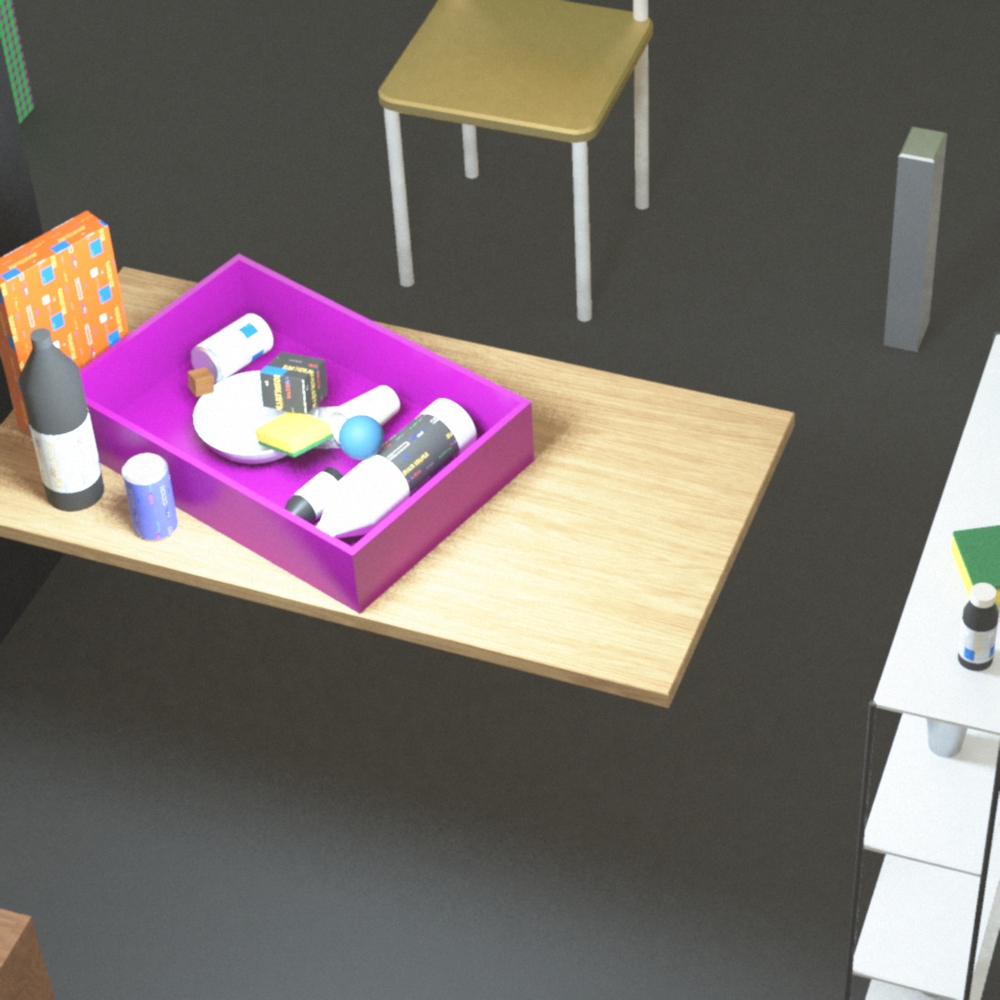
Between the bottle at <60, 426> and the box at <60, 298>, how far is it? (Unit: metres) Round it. 0.2 meters
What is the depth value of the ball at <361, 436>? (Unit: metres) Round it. 3.7 meters
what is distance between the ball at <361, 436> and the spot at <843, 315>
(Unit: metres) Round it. 1.6 meters
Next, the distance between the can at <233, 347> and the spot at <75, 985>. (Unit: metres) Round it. 1.0 meters
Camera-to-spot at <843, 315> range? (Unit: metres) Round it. 4.9 meters
